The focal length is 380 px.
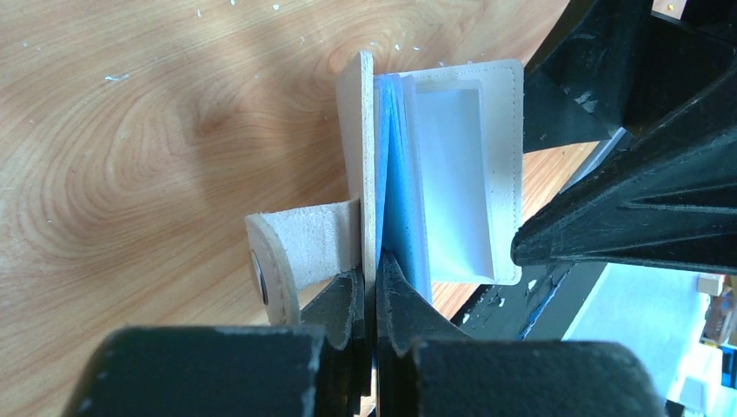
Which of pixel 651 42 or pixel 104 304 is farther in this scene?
pixel 651 42

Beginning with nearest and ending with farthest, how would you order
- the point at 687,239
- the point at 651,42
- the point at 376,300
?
the point at 376,300, the point at 687,239, the point at 651,42

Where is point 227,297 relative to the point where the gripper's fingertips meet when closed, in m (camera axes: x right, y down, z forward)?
(-0.060, 0.018, 0.005)

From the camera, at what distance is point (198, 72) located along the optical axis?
140mm

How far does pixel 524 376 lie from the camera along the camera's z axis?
32mm

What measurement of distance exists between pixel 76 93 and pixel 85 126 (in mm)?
10

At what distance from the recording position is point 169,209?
138mm

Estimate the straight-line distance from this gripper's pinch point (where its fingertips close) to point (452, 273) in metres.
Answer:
0.05

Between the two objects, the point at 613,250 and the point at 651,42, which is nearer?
the point at 613,250

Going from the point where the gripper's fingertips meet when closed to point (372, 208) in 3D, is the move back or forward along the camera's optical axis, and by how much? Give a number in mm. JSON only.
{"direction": "back", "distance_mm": 47}

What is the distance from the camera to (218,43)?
143 mm

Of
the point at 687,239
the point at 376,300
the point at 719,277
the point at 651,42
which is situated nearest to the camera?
the point at 376,300

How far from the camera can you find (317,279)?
0.10m

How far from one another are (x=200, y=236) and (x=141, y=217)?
21 millimetres

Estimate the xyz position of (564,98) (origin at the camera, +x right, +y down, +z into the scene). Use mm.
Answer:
(82, -49, 161)

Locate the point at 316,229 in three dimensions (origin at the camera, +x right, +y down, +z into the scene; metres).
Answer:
(-0.016, 0.005, 0.101)

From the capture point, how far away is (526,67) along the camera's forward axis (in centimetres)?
15.7

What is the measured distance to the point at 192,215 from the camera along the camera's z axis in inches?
5.65

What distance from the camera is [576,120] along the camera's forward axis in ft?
0.55

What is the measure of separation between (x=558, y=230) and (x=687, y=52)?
89mm

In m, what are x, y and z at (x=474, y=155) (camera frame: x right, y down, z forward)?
(0.041, -0.023, 0.156)

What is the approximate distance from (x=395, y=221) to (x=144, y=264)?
92 mm

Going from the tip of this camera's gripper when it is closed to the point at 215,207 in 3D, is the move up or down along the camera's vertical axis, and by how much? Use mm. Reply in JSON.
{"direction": "up", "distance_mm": 19}

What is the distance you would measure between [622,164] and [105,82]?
0.535 ft

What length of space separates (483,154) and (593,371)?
0.430ft

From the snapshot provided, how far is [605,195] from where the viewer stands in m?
0.11

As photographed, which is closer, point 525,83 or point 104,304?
point 104,304
